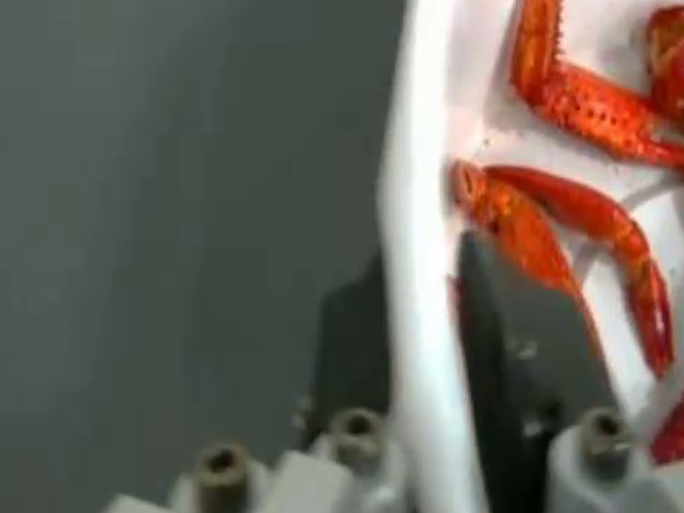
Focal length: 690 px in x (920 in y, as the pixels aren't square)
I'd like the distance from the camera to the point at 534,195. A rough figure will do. 18 cm
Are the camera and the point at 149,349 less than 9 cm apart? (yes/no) No
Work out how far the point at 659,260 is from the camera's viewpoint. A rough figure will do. 18 cm
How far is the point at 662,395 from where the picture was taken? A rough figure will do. 17 cm
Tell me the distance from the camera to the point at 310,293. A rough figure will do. 18 cm
